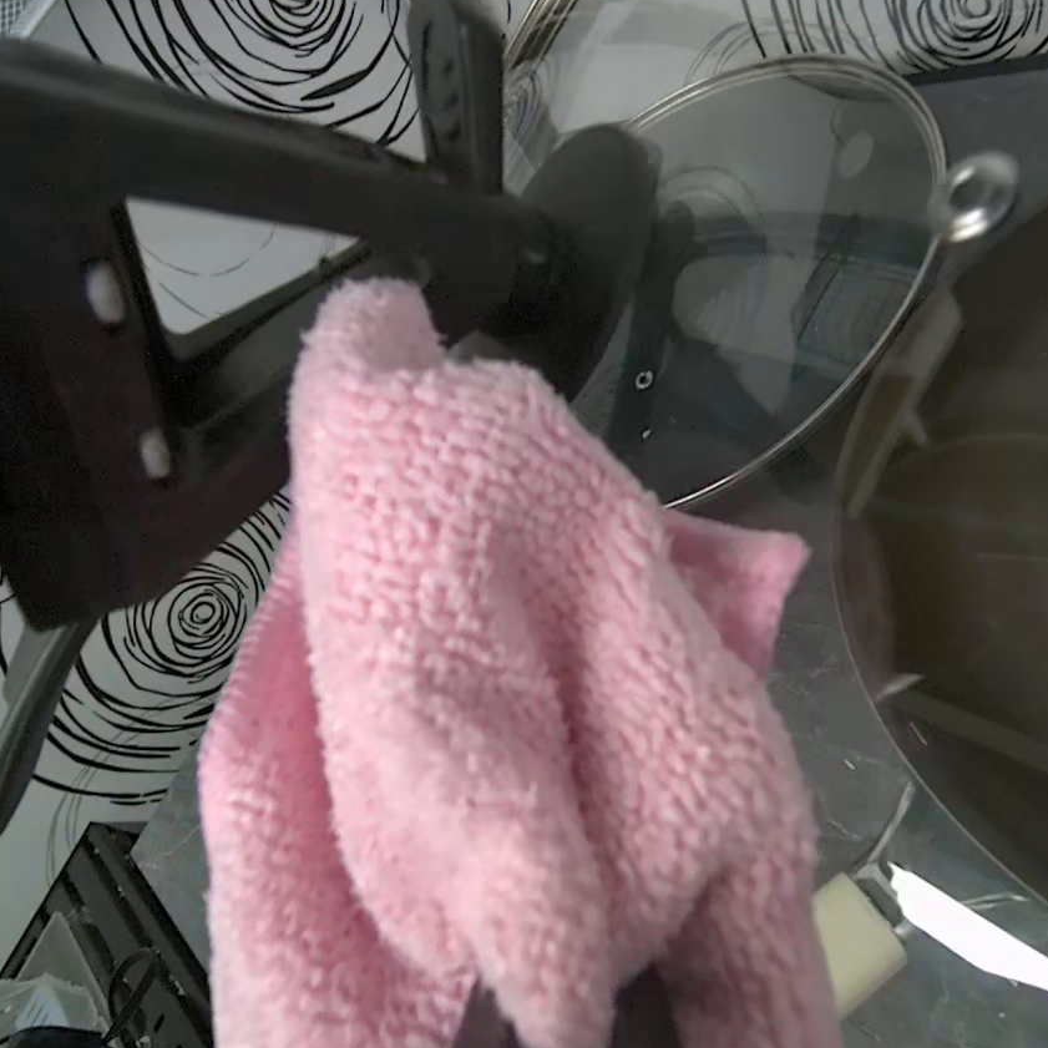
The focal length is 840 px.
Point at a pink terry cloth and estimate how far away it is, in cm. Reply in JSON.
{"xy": [501, 789], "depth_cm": 8.0}
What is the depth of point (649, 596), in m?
0.091
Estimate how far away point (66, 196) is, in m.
0.097
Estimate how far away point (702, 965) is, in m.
0.084
